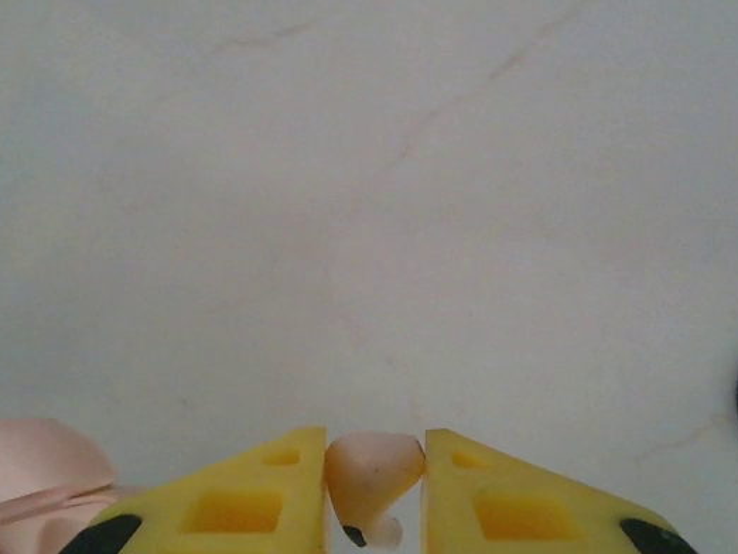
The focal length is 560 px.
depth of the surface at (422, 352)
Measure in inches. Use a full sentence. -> The surface at (422, 352) is at a depth of 9.2 in.
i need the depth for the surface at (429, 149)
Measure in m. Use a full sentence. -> The camera is separated from the surface at (429, 149) by 0.254 m.
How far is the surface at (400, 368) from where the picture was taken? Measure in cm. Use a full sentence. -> The surface at (400, 368) has a depth from the camera of 23.6 cm.
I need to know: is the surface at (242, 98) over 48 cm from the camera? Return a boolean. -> False
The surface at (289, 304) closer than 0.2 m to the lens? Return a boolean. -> False
